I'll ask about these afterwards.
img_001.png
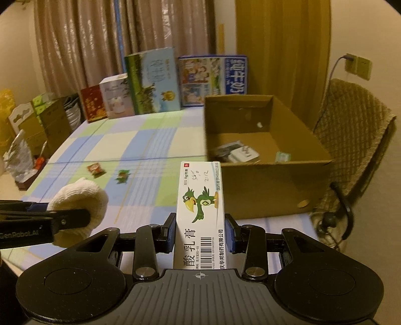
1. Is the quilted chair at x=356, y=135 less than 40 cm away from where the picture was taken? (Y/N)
N
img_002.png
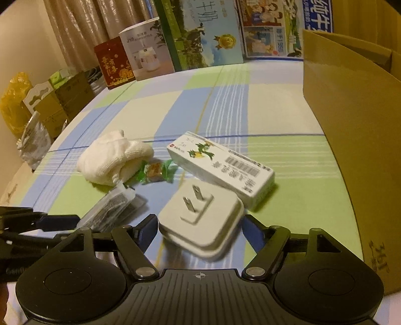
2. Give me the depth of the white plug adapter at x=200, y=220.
Around 14.5 cm
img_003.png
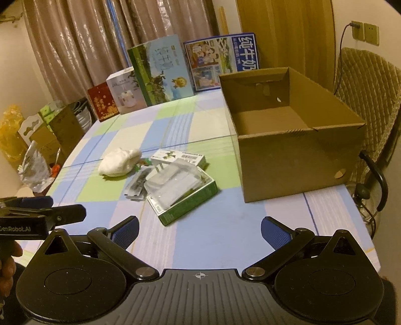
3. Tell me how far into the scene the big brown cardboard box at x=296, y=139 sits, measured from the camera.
Around 22.0 cm
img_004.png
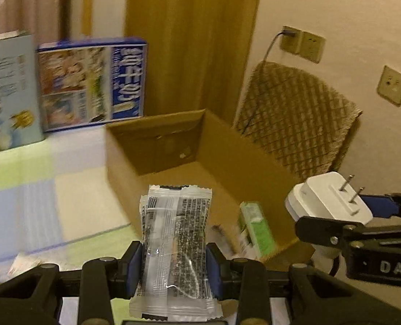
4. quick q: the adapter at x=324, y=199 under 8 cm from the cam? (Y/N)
N
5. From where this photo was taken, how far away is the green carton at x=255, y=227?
Around 39.8 cm
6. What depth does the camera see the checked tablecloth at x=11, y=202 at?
Around 41.6 cm
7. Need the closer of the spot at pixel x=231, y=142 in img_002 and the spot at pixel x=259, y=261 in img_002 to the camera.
The spot at pixel x=259, y=261 in img_002
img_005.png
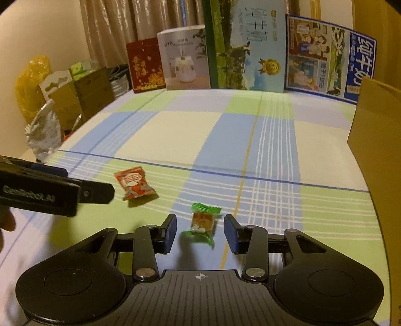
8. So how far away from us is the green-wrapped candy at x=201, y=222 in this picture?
Around 17.8 cm
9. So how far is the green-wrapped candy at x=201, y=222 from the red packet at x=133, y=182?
Around 10.2 cm
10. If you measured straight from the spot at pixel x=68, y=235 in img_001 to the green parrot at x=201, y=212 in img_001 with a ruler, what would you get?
Around 14.4 cm
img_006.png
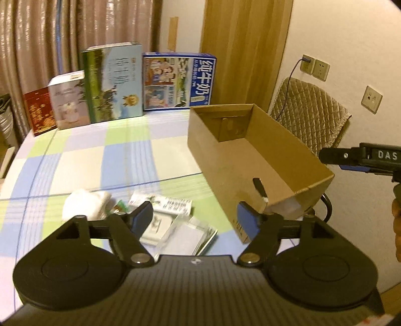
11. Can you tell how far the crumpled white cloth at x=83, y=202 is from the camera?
Around 31.3 cm
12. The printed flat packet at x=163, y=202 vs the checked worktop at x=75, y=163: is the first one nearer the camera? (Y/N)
Y
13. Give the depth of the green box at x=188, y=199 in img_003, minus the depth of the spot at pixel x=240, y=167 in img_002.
13.2 cm
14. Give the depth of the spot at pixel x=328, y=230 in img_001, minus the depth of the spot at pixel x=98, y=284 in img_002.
37.0 cm
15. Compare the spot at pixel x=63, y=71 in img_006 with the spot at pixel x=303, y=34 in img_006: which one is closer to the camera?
The spot at pixel x=303, y=34 in img_006
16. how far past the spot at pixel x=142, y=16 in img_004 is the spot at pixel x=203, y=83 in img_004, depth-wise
Around 27.3 cm
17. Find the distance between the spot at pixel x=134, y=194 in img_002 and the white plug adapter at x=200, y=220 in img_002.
Around 7.3 cm
